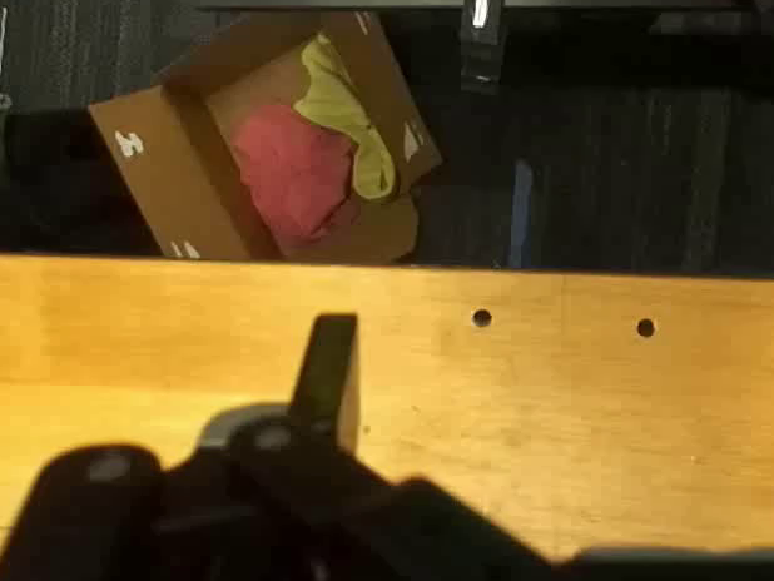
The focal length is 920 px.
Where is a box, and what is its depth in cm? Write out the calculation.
Location: (165, 125)
Edges: (148, 225), (408, 95)
Span in pixels = √((408 − 148)² + (225 − 95)²) = 291 px
Actual span ≈ 42.1 cm
Depth = focal length × actual span / span in pixels = 920 × 42.1 / 291 = 133.1 cm
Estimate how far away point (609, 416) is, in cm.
47.4
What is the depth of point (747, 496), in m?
0.468
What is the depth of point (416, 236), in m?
1.422
